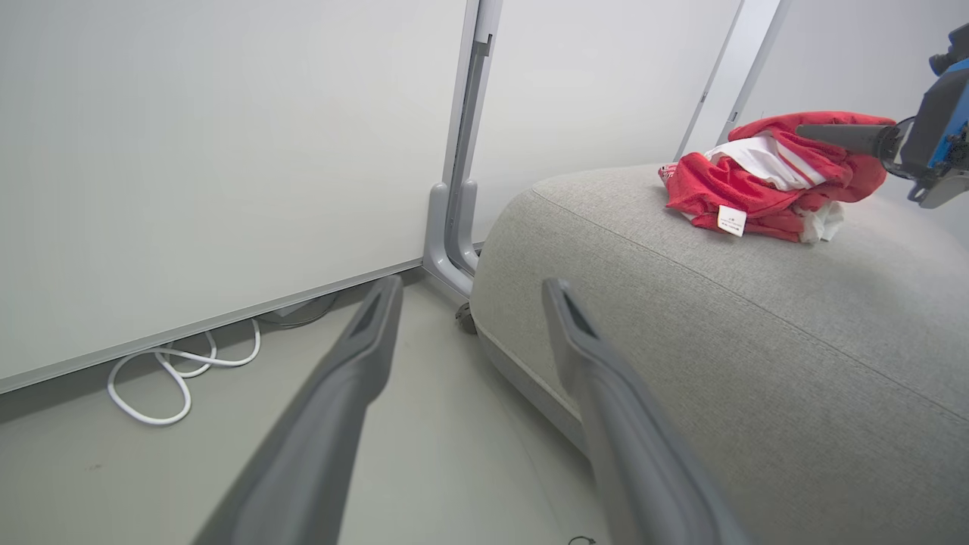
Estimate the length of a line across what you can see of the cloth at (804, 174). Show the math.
True size ≈ 19.4 cm
Edges: (683, 157), (880, 185)
Size in the image = √((880 - 683)² + (185 - 157)²) = 199 px
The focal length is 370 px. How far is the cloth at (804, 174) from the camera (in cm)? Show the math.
Depth = focal length · true size / size in the image = 370 · 19.4 / 199 = 36.1 cm
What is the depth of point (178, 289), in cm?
47.7
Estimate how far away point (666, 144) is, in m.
1.300
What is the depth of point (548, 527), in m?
0.438
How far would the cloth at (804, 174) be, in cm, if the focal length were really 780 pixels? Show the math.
Depth = focal length · true size / size in the image = 780 · 19.4 / 199 = 76.0 cm
